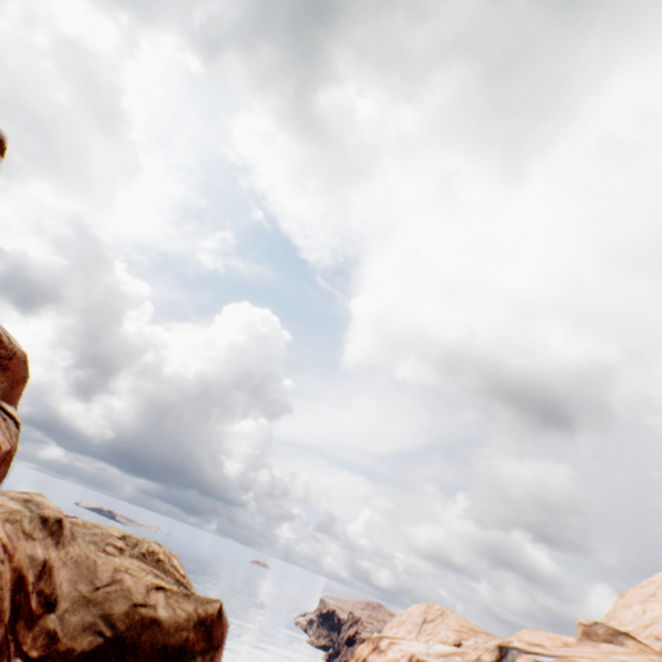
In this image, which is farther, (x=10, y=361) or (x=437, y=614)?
(x=437, y=614)

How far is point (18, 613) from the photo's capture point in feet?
24.0

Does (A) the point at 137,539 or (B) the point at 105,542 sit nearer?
(B) the point at 105,542

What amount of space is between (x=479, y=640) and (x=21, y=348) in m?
58.6

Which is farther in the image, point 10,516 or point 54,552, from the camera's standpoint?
point 54,552

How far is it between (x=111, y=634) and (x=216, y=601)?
3.02 meters

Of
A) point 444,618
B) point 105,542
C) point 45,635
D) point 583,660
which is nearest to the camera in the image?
point 45,635

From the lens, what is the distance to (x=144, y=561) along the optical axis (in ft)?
44.2

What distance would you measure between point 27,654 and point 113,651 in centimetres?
167

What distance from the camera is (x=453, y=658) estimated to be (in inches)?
1057

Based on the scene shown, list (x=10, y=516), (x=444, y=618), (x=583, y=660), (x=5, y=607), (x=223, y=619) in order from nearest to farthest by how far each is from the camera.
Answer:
(x=5, y=607)
(x=10, y=516)
(x=223, y=619)
(x=583, y=660)
(x=444, y=618)

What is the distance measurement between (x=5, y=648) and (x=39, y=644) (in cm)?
128

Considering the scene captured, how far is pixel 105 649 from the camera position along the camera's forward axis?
815 centimetres

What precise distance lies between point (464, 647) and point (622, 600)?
1840 centimetres

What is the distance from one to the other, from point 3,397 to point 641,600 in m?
54.3

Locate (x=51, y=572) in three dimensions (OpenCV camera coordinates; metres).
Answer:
(-6.20, 5.34, 8.81)

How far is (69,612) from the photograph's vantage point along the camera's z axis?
865 centimetres

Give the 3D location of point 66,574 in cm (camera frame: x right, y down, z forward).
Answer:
(-636, 587, 957)

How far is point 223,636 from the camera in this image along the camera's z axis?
10.5m

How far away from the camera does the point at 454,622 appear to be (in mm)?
55496

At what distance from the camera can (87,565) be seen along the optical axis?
33.9 feet

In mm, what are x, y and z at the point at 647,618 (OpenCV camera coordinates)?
(28965, 26555, 37862)

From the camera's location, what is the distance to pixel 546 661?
746 inches
